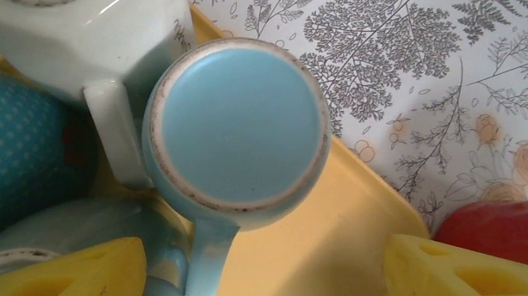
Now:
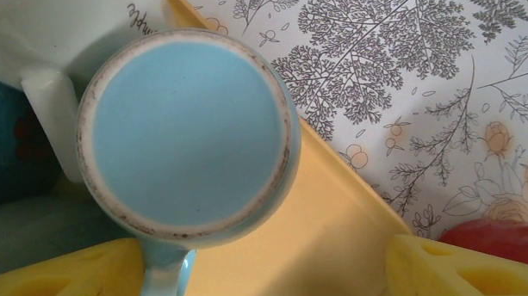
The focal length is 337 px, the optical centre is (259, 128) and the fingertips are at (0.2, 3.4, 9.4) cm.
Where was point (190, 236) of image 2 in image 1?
[249, 210]
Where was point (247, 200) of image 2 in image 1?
[294, 179]
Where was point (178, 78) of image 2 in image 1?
[233, 79]
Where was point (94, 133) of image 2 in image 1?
[164, 126]
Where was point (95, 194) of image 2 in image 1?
[167, 176]
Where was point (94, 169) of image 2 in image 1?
[165, 155]
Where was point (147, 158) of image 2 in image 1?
[209, 146]
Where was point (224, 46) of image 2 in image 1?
[269, 51]
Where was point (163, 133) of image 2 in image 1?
[221, 125]
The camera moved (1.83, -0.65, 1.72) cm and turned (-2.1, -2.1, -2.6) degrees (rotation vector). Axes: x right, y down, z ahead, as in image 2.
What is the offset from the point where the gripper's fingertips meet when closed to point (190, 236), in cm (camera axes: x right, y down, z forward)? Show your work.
Same point in image 1: (249, 210)
Lens distortion: small
Corrected for the turn = (249, 210) rotated by (2.1, 2.1, 2.6) degrees = (258, 197)
Disparity in x = 258 - 190 = 68 px
Pixels from centre = 258 - 259 = -1 px
Depth = (focal length × move right - pixels from centre × move ahead) / disparity = (337 × 1.83 - (-1) × 1.72) / 68 = (616.71 - (-1.72)) / 68 = 618.43 / 68 = 9.1 cm
Right of the camera = (x - centre x) × depth / focal length = (190 - 259) × 9.1 / 337 = -1.9 cm
Down from the camera = (y - centre y) × depth / focal length = (236 - 128) × 9.1 / 337 = 2.9 cm
Offset = (right, down, depth) - fingertips = (-1.9, 2.9, 9.1) - (0.2, 3.4, 9.4) = (-2.1, -0.5, -0.3) cm
Between the fingers? maybe
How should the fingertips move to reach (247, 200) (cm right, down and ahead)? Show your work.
Same point in image 1: (294, 179)
Lens distortion: small
Corrected for the turn = (294, 179) rotated by (2.1, 2.1, 2.6) degrees = (304, 168)
Disparity in x = 304 - 247 = 57 px
Pixels from centre = 304 - 259 = 45 px
Depth = (focal length × move right - pixels from centre × move ahead) / disparity = (337 × 1.83 - 45 × 1.72) / 57 = (616.71 - 77.4) / 57 = 539.31 / 57 = 9.5 cm
Right of the camera = (x - centre x) × depth / focal length = (247 - 259) × 9.5 / 337 = -0.3 cm
Down from the camera = (y - centre y) × depth / focal length = (200 - 128) × 9.5 / 337 = 2.0 cm
Offset = (right, down, depth) - fingertips = (-0.3, 2.0, 9.5) - (0.2, 3.4, 9.4) = (-0.5, -1.4, 0.1) cm
Between the fingers? maybe
